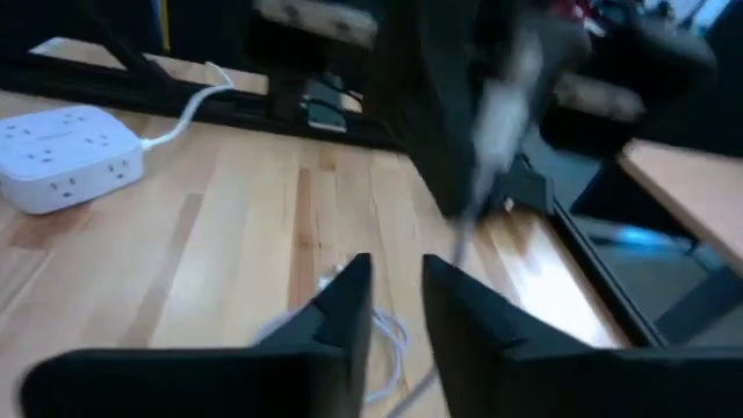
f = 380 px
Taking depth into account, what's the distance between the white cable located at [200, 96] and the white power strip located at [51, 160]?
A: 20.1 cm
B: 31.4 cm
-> A: 20.1 cm
